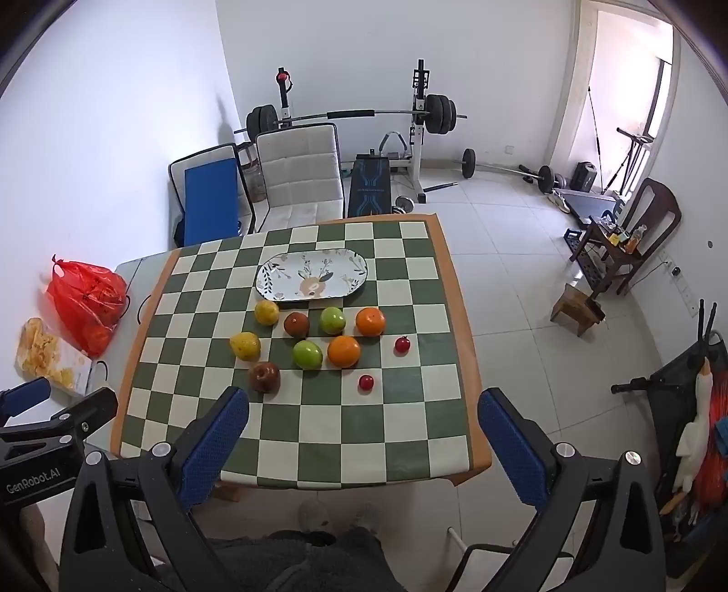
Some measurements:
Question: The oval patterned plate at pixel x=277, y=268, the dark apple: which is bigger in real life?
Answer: The oval patterned plate.

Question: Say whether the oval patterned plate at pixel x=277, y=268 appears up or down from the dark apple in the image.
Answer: Up.

